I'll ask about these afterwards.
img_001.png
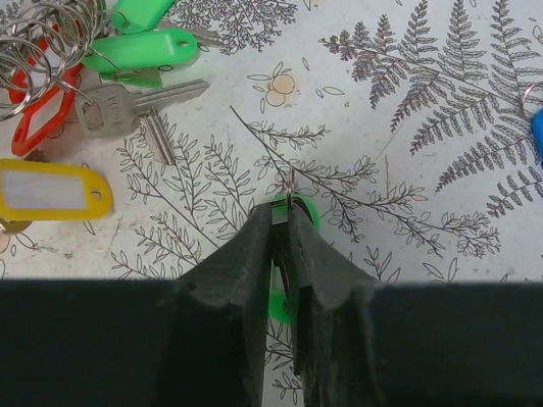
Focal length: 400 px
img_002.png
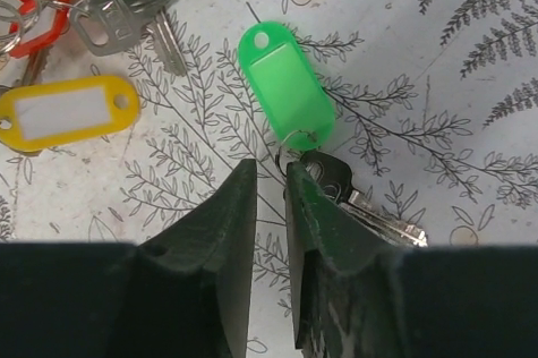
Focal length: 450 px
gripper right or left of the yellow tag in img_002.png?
right
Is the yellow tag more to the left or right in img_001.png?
left
